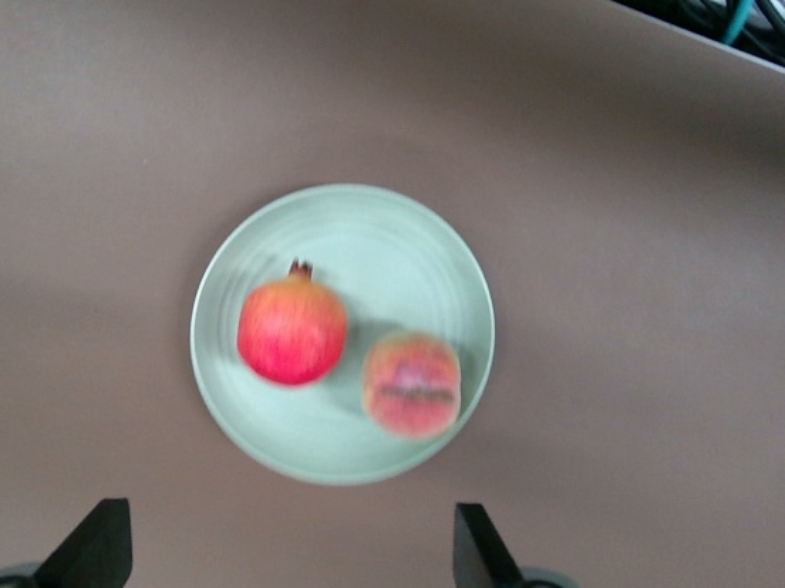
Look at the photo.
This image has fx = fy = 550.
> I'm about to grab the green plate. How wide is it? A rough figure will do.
Around 23 centimetres across.
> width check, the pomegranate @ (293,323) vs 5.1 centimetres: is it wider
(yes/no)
Yes
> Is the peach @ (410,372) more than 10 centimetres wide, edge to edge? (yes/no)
No
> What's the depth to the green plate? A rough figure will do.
It's roughly 42 centimetres from the lens.
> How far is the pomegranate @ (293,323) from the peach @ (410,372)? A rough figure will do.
My estimate is 9 centimetres.
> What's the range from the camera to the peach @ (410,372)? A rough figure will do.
Approximately 37 centimetres.
